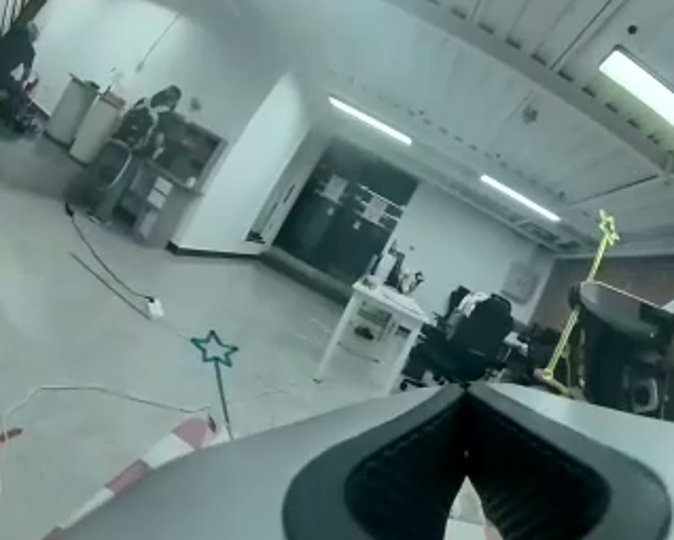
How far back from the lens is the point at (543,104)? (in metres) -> 2.23
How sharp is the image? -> The image is rather soft and blurry, especially in the background.
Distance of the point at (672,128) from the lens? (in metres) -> 1.36
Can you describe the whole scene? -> The view is tilted and shows a large room with desks, office chairs and ceiling lights, with dark gripper fingers in the foreground. A teal stick with a star-shaped top stands near the front, and a yellow-green one is on the right. Cables and a red-and-white patterned item are on the left side.
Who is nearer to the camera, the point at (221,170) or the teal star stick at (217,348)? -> teal star stick at (217,348)
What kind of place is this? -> It is an indoor workspace that looks like an office or lab.
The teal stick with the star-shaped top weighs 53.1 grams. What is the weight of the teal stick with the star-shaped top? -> It weighs 53.1 grams.
